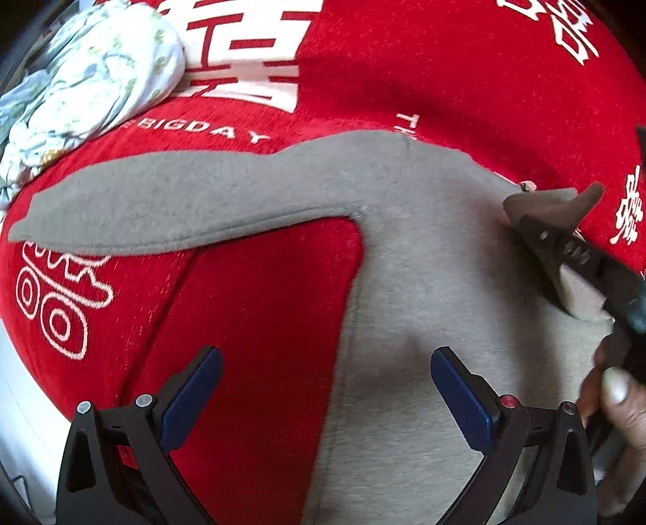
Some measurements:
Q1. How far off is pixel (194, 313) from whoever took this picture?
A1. 14.6 cm

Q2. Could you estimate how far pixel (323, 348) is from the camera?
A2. 13.2 cm

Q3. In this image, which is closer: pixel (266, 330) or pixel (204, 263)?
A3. Pixel (266, 330)

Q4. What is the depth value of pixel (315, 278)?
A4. 15.3 cm

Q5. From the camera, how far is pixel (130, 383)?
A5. 11.9 cm

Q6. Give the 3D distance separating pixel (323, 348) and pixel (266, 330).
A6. 3.5 cm

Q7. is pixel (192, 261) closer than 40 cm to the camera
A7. Yes

